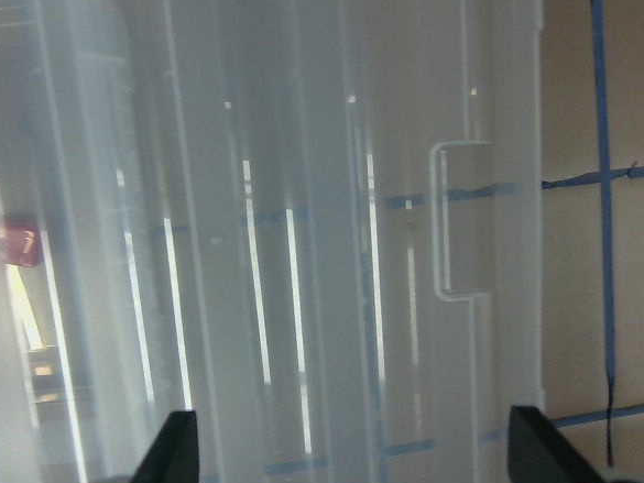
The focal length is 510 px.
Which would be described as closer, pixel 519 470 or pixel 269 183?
pixel 519 470

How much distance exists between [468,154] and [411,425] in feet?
0.861

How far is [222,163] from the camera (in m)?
0.437

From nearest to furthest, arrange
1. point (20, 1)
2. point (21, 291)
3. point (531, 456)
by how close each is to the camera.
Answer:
1. point (531, 456)
2. point (20, 1)
3. point (21, 291)

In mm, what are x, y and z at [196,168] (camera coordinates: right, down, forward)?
(-108, -62, 434)

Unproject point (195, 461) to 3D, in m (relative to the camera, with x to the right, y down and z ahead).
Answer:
(-0.036, 0.062, 0.145)

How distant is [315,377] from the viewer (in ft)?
1.564

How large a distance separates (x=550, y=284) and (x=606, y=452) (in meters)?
0.192

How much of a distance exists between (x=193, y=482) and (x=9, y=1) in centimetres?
42.1

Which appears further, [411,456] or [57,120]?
[411,456]

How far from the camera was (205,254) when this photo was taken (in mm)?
446

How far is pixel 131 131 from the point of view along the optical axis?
422 mm

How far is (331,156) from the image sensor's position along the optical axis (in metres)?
0.446

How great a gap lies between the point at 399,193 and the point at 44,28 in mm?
324

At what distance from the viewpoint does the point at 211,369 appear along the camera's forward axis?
0.463 meters

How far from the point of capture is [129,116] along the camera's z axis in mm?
419

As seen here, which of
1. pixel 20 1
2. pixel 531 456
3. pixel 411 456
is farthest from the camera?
pixel 411 456

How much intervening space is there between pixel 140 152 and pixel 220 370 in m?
0.205

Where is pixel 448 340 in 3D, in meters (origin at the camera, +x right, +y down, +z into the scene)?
(0.120, 0.094, 0.485)

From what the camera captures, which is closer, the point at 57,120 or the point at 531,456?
the point at 531,456

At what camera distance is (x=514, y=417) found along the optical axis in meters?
0.143

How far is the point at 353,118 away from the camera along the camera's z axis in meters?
0.443

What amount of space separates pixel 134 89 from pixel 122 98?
0.041 ft
